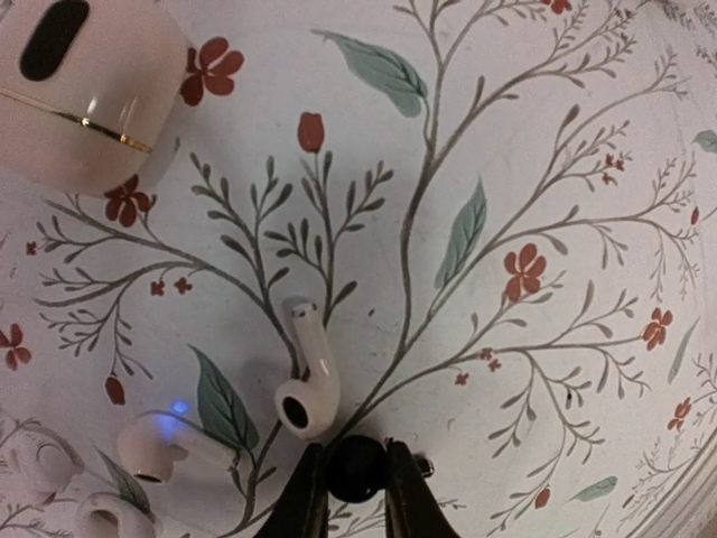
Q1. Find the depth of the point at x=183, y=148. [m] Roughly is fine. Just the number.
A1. 0.08

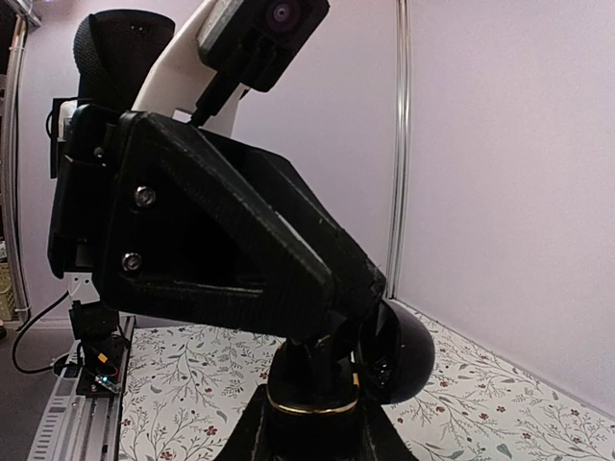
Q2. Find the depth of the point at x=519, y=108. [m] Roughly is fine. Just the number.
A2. 0.55

